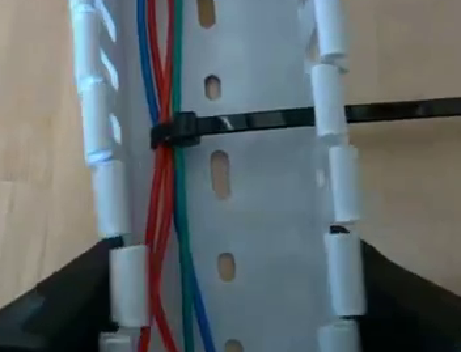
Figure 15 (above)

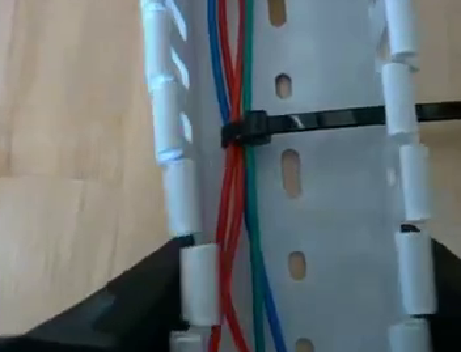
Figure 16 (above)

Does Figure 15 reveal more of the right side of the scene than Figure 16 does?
Yes
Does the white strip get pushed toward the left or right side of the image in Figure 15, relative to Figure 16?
Left
